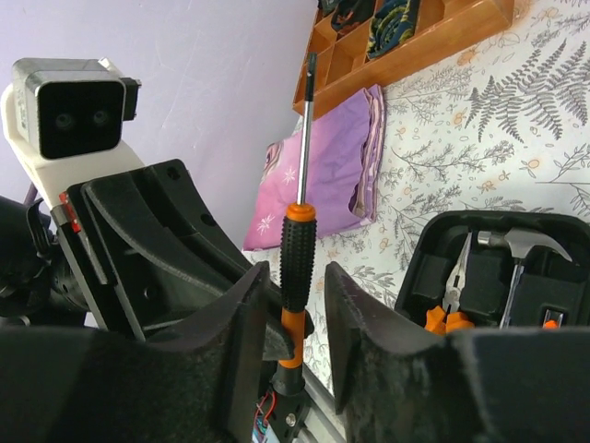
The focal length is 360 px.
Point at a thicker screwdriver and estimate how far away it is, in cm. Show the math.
Location: (298, 240)
Edges: (283, 222), (316, 225)
Size in pixels = sqrt((316 - 283)^2 + (225 - 222)^2) = 33 px
Actual size: about 1.2 cm
Distance = focal length * actual size / size in pixels = 360 * 1.2 / 33 = 13.1 cm
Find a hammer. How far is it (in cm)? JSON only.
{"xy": [521, 240], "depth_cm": 27.9}
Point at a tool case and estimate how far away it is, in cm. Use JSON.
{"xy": [554, 285], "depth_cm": 25.0}
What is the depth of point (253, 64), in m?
0.674
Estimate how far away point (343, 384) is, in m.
0.084
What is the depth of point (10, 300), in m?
0.233
